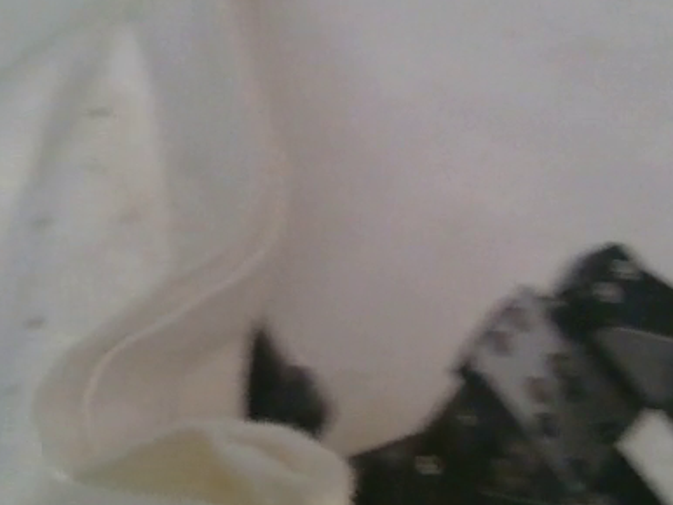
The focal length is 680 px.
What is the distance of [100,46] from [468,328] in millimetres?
83

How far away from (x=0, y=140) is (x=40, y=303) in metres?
0.031

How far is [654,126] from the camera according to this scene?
0.385 ft

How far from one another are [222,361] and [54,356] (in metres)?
0.029

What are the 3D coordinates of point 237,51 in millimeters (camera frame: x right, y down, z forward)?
(-18, -36, 124)

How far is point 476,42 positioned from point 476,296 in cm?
4.5

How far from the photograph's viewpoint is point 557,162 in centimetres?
11.7

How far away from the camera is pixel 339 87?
121 millimetres

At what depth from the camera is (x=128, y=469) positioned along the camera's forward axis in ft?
0.335

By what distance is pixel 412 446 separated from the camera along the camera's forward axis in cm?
10.4

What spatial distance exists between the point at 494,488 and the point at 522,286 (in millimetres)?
33

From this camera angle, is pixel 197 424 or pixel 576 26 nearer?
pixel 197 424

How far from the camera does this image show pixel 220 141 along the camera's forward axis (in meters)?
0.121

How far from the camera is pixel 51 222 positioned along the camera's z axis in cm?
12.0

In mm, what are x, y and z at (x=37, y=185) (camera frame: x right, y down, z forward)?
(-53, -12, 121)

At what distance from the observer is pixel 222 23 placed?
0.409ft

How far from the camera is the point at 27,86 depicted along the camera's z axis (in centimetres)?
12.4

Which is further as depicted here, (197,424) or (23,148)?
(23,148)

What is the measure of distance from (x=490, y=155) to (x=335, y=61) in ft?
0.104

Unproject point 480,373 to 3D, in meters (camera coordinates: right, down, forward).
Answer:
(0.023, 0.019, 0.108)
